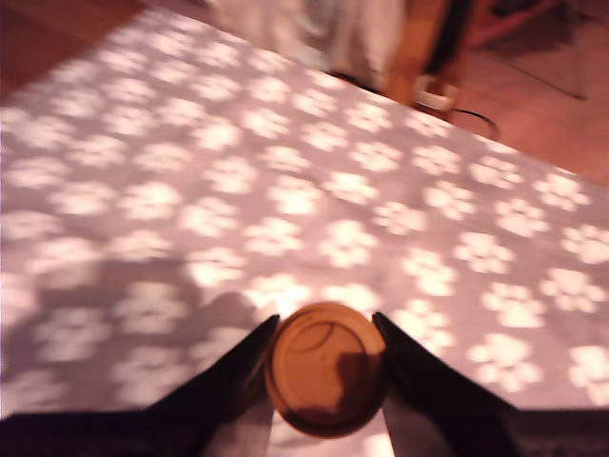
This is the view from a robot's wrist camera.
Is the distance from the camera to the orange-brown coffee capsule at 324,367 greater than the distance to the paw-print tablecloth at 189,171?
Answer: no
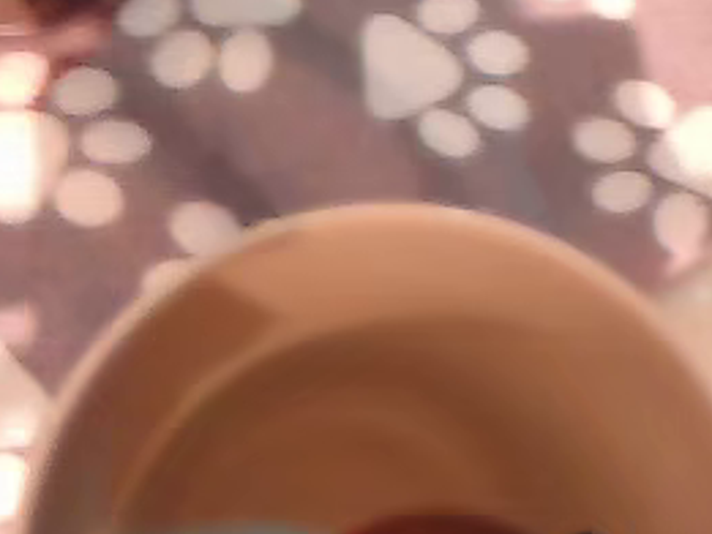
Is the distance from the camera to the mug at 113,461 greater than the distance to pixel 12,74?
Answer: no
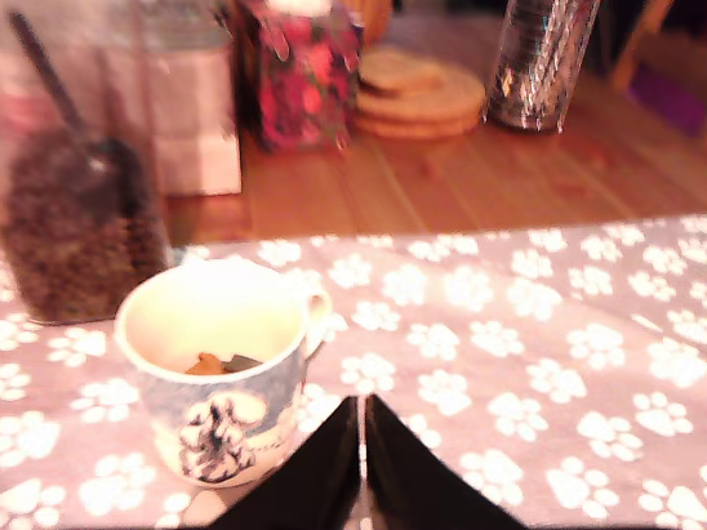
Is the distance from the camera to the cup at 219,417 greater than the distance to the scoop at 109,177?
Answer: no
